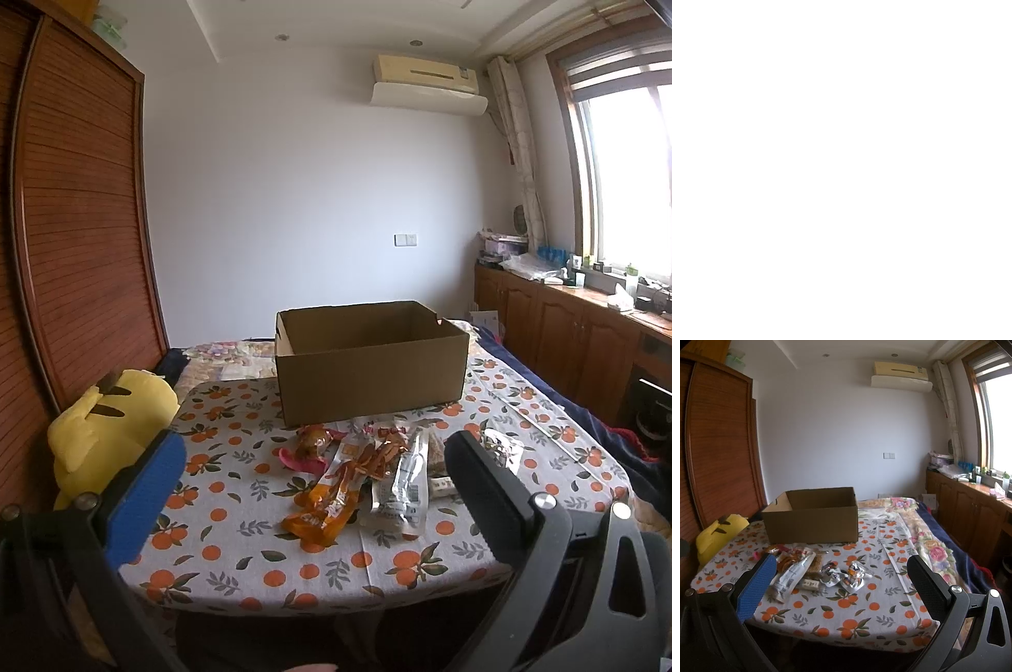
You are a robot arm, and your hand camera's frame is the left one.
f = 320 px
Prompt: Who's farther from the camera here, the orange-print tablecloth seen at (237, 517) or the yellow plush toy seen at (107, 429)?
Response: the yellow plush toy

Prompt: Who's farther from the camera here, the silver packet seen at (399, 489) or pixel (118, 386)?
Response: pixel (118, 386)

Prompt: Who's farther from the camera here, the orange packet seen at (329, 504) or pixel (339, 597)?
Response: the orange packet seen at (329, 504)

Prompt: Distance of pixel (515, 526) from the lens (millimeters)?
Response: 61 mm

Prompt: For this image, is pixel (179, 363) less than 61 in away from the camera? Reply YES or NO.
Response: YES

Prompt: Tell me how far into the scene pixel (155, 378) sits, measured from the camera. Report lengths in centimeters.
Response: 69.0 cm

